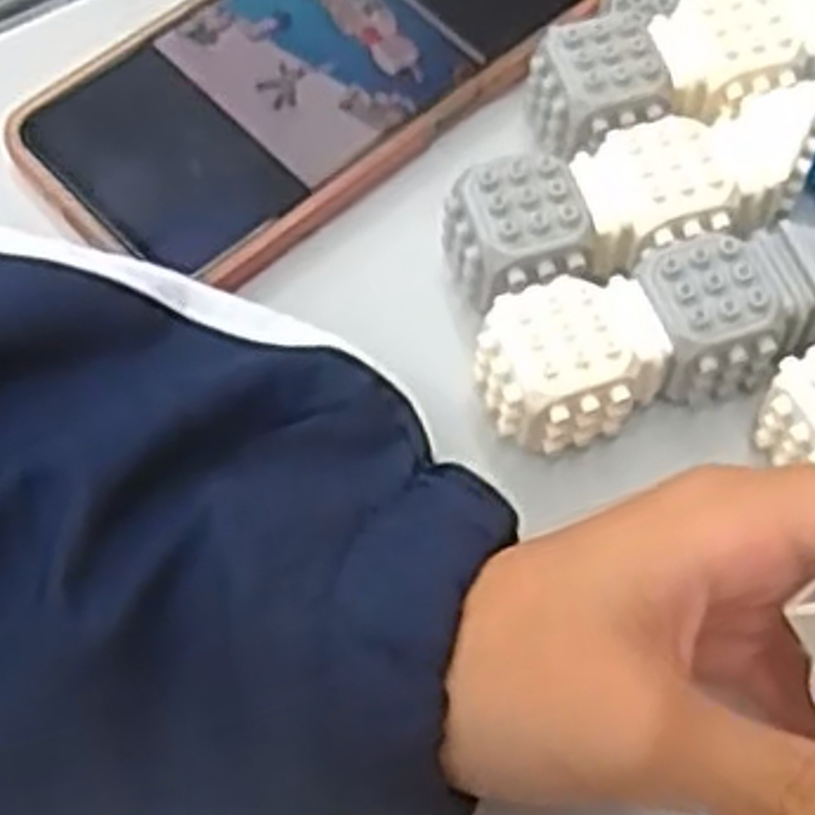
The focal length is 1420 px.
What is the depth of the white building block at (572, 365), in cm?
35.7
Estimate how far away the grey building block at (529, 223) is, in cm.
37.2
